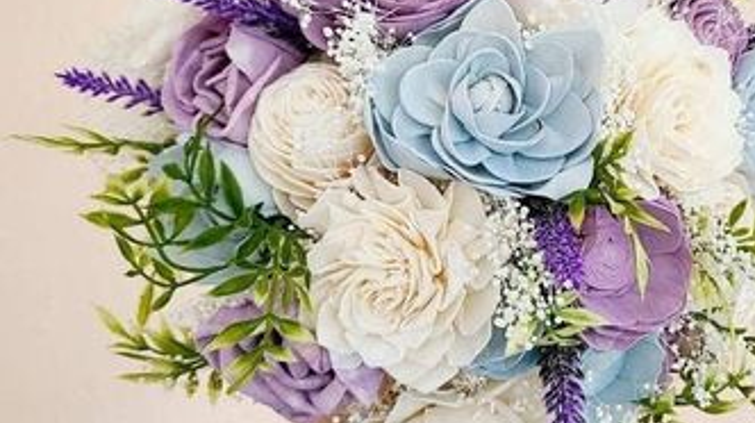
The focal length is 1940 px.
sensor-to-blue rose seen at (492,105) distance ... 0.609m
sensor-to-green sprig seen at (208,246) distance ... 0.610m
sensor-to-bouquet of flowers seen at (465,153) distance ... 0.607m
sensor-to-purple lavender sprig seen at (223,3) distance ... 0.620m
sensor-to-surface at (560,55) distance ... 0.614m
